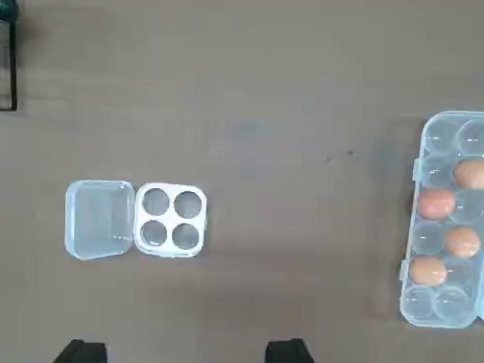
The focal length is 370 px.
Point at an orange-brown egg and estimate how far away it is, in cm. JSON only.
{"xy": [462, 241], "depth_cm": 50.7}
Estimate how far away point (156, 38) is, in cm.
53.0
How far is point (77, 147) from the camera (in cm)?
55.8
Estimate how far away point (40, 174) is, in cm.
56.6
